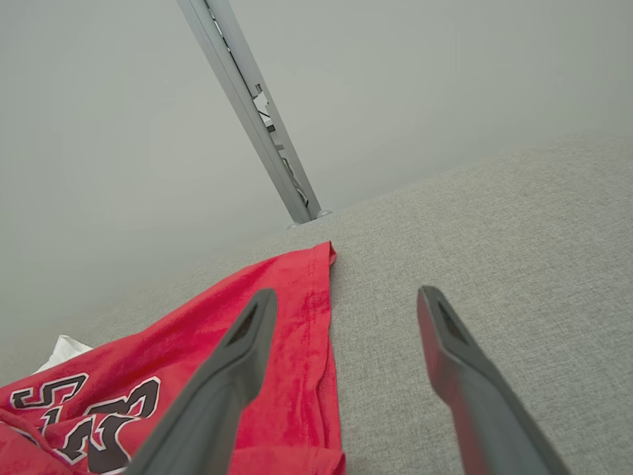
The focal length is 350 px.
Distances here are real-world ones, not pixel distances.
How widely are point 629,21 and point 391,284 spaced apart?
0.664 meters

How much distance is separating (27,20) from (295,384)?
0.708 meters

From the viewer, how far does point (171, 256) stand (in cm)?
78.3

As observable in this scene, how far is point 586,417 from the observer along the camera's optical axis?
0.139 meters

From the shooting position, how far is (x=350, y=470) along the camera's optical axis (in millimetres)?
161

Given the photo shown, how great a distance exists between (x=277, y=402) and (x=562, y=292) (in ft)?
0.604

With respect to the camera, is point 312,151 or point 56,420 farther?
point 312,151

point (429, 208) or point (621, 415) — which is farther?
point (429, 208)

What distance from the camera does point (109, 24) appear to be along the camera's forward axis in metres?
0.578

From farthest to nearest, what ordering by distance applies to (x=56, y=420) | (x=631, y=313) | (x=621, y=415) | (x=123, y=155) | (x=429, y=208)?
(x=123, y=155), (x=429, y=208), (x=56, y=420), (x=631, y=313), (x=621, y=415)

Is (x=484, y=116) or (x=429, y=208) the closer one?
(x=429, y=208)

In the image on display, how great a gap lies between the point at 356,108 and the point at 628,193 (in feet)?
1.524

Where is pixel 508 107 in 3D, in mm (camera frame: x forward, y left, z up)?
(623, -347, 237)

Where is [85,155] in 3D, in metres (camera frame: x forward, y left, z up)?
(0.677, 0.424, 0.148)

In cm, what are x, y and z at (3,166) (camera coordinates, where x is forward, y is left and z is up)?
(68.5, 58.3, 13.2)

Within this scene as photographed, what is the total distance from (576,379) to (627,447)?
1.37 inches

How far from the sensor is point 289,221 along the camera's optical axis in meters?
0.746

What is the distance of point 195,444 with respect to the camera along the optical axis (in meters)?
0.059

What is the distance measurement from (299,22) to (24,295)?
846mm

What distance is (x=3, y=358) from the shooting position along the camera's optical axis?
465mm

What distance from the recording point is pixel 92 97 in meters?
0.629

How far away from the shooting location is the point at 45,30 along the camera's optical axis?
1.904 feet

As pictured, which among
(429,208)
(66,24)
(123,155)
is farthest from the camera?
(123,155)
